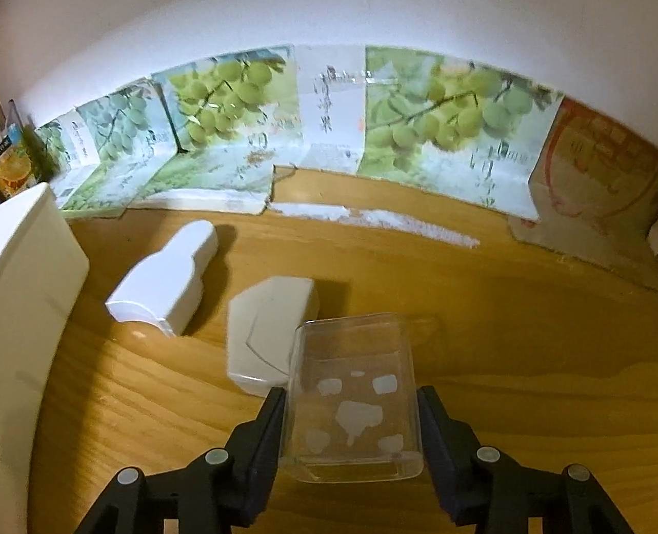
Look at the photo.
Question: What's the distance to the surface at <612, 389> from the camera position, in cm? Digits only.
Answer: 12.9

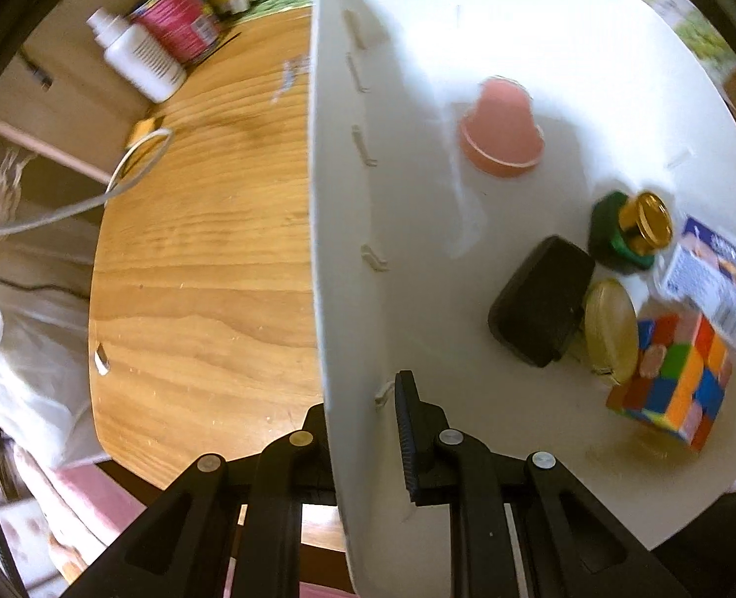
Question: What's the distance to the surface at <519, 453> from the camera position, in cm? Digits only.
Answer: 13.4

